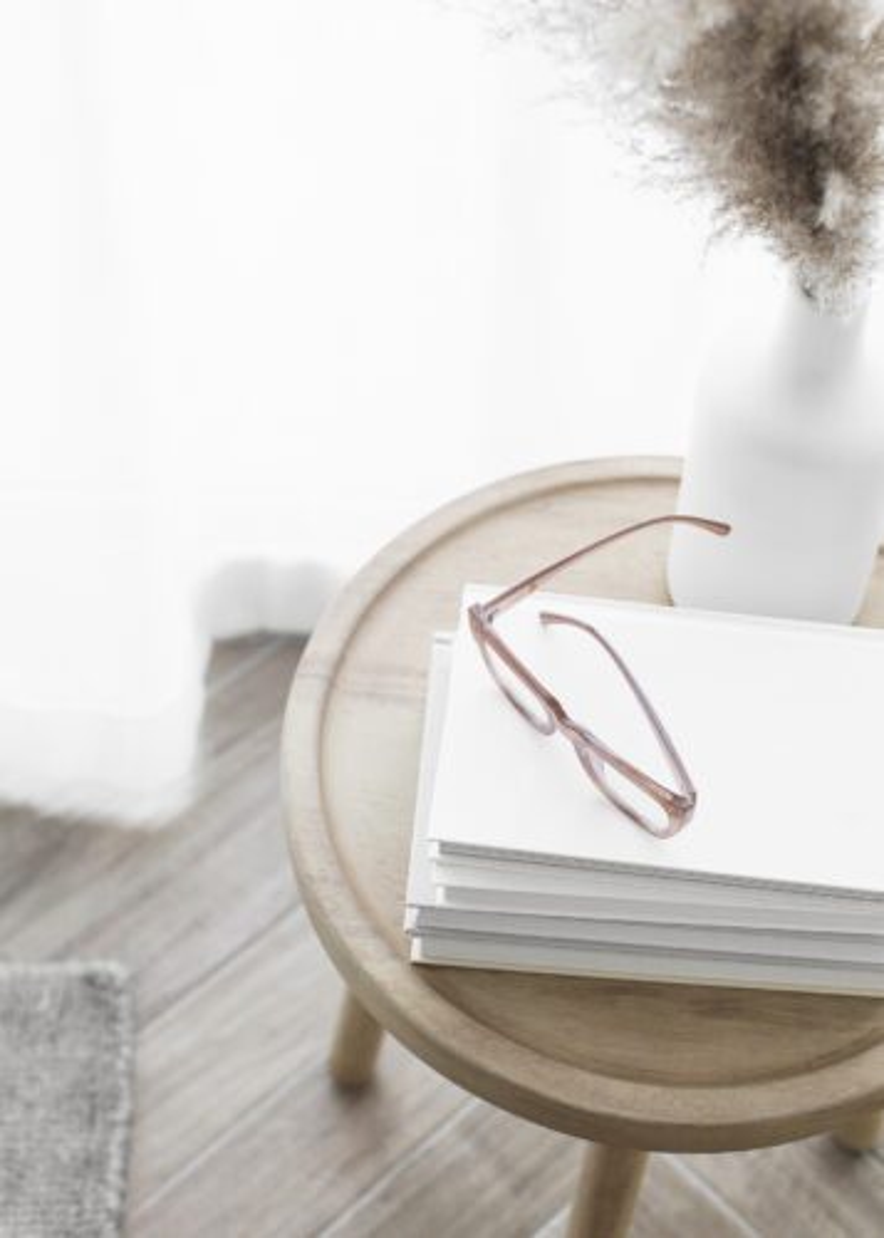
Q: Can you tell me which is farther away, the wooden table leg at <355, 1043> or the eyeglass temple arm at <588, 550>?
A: The wooden table leg.
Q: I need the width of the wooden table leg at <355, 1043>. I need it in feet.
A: 0.1 feet.
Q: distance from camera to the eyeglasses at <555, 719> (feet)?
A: 3.9 feet.
